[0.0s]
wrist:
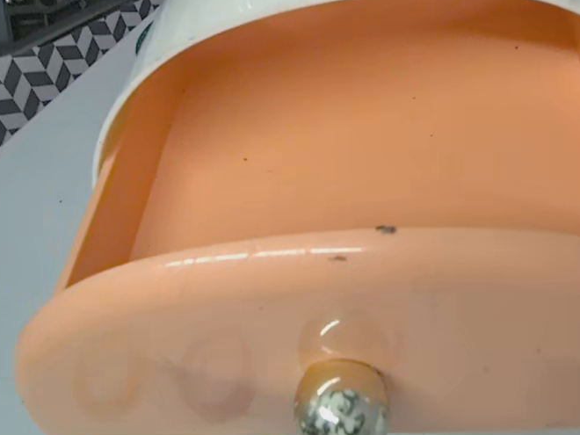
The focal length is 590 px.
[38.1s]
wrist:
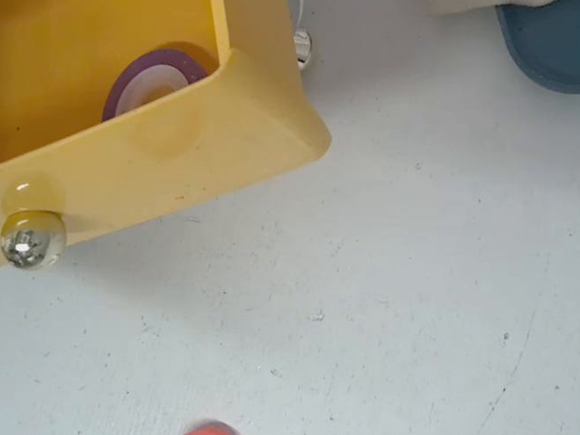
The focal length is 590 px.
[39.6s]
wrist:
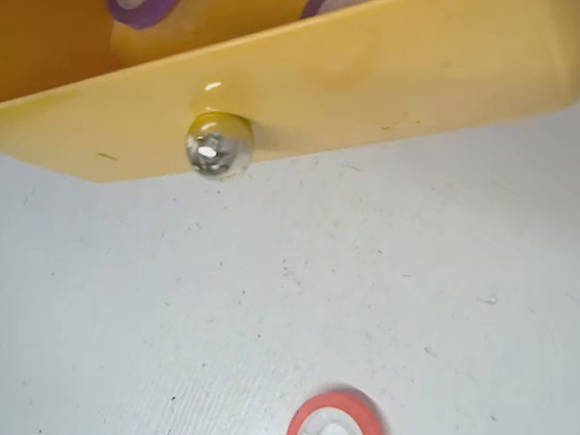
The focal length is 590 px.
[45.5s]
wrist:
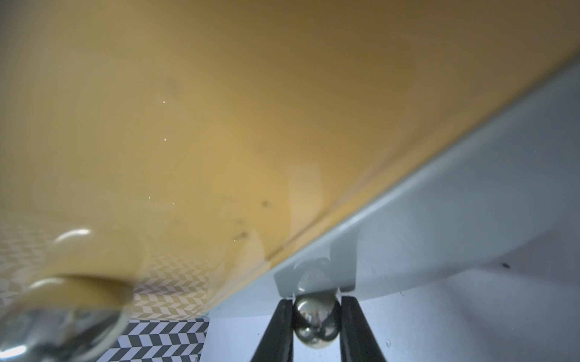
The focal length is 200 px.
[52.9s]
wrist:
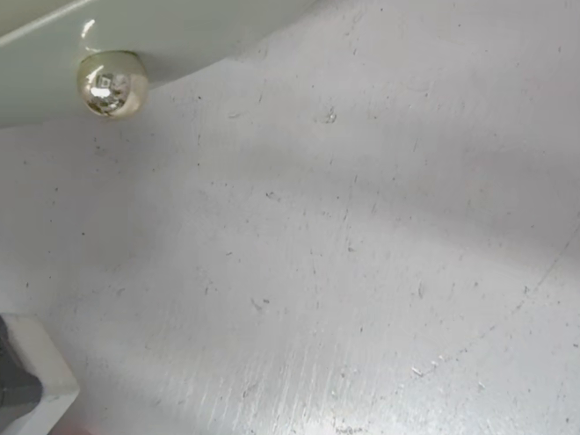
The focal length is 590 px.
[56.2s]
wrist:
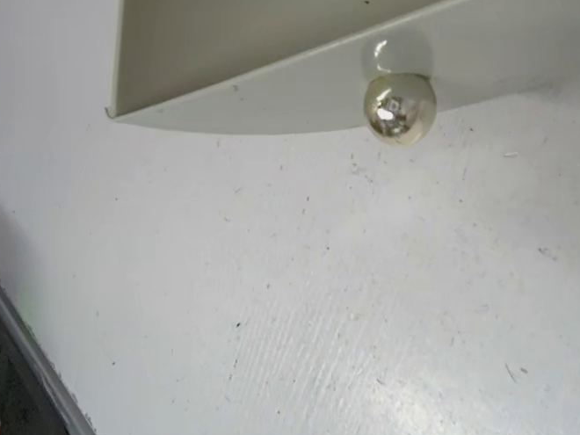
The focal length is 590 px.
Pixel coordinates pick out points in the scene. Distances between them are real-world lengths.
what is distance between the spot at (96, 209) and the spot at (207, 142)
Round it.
11 cm
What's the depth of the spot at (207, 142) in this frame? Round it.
31 cm
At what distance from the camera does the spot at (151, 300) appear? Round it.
33 cm
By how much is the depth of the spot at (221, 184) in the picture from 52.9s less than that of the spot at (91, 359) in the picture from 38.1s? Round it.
12 cm
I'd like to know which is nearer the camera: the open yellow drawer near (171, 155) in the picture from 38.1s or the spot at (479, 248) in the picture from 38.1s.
The open yellow drawer near (171, 155) in the picture from 38.1s
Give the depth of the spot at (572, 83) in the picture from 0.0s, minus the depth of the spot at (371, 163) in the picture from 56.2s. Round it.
-4 cm
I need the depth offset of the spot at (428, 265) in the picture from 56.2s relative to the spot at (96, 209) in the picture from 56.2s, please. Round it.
-14 cm
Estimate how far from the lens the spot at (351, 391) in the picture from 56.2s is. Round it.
25 cm
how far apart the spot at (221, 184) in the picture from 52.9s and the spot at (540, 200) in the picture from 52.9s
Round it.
12 cm
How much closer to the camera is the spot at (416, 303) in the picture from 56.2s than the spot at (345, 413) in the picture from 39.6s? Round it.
6 cm
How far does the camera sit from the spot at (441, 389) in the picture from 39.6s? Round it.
28 cm
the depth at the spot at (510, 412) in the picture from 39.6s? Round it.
27 cm
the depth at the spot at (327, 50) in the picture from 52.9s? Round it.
22 cm
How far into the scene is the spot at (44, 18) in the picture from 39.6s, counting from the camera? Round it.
26 cm
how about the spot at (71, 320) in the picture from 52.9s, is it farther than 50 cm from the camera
No
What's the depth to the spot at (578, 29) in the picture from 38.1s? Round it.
29 cm
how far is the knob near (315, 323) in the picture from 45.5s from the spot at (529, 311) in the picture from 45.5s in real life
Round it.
8 cm
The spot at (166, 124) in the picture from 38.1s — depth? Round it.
18 cm
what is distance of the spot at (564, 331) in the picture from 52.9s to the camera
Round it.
20 cm
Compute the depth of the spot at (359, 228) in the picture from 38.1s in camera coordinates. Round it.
32 cm
